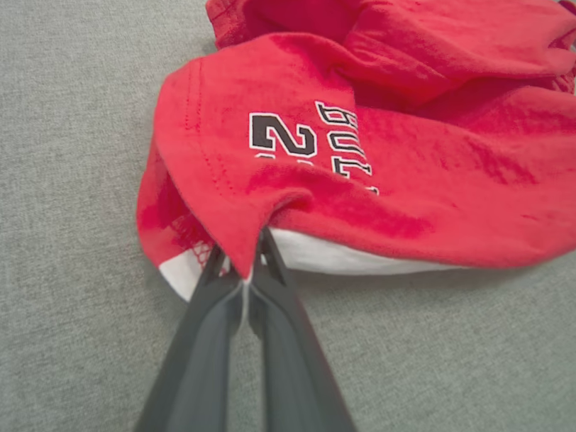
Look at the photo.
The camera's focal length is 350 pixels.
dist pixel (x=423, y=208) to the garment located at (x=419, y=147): 43 millimetres
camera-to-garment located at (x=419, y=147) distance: 199 millimetres
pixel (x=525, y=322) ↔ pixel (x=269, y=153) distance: 148 millimetres
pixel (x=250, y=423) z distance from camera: 118 millimetres
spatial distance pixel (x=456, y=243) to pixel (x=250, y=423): 115 millimetres
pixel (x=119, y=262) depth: 125 millimetres
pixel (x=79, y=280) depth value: 117 millimetres
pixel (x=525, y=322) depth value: 180 millimetres
